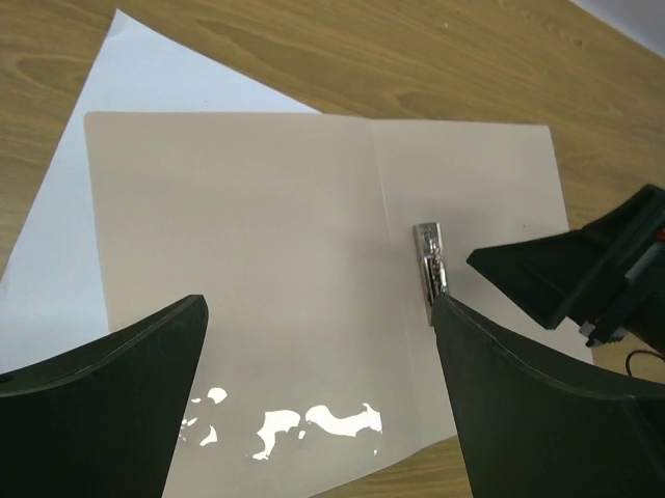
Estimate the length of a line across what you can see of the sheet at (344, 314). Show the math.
Real size ~ 31.0 cm
Edge pixels: (324, 116), (361, 476)
Apparent size = sqrt((361 - 324)**2 + (476 - 116)**2) = 362 px
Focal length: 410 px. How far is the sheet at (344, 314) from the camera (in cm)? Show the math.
Depth = focal length * real size / apparent size = 410 * 31.0 / 362 = 35.1 cm
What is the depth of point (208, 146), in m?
0.313
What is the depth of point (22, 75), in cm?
26.6
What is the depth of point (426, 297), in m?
0.386
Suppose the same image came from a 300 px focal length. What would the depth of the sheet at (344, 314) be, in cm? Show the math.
Depth = focal length * real size / apparent size = 300 * 31.0 / 362 = 25.7 cm
